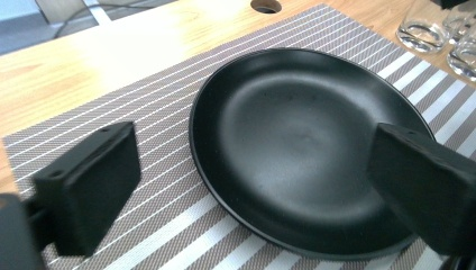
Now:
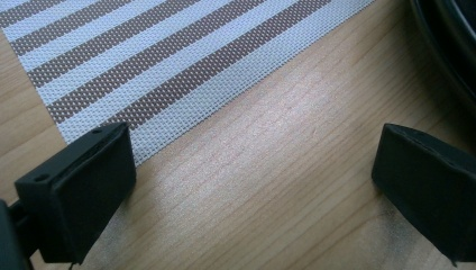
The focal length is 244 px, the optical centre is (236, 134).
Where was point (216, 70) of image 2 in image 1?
out of view
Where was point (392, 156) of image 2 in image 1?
on the gripper
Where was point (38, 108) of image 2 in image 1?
out of view
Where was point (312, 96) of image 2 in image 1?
out of view
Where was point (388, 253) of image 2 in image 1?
out of view
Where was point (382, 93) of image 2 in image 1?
out of view
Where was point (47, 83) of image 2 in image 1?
out of view
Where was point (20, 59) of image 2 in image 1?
out of view
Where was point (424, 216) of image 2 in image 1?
on the gripper
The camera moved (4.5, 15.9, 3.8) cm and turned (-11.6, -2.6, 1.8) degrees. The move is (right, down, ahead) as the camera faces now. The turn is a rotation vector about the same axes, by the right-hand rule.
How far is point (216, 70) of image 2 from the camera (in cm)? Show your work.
Same point in image 1: out of view, so can't triangulate
Depth by eye: about 11.4 cm
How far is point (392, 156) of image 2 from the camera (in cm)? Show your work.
Same point in image 1: it moves with the camera, so can't triangulate
Depth by eye: about 7.7 cm
